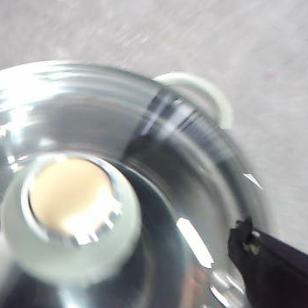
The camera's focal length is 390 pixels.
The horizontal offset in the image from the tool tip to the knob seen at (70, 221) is 1.3 centimeters left.
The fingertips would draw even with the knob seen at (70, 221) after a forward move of 4.7 centimeters.
